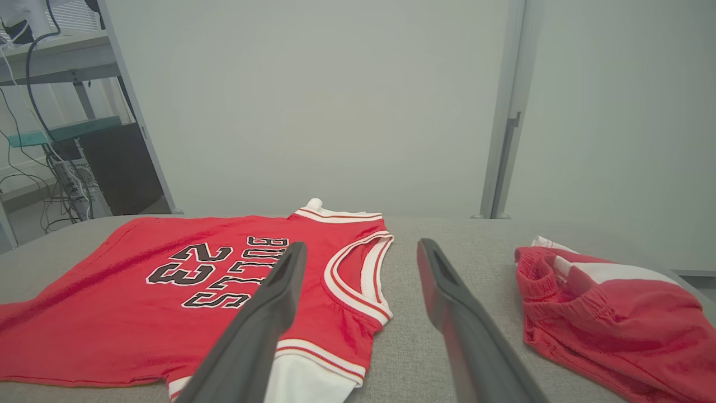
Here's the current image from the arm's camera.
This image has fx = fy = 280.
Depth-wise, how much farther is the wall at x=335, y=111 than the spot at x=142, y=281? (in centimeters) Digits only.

35.7

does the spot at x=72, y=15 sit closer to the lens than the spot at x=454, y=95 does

Nope

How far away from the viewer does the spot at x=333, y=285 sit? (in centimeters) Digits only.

29.1

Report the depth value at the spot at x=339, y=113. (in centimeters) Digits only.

67.9

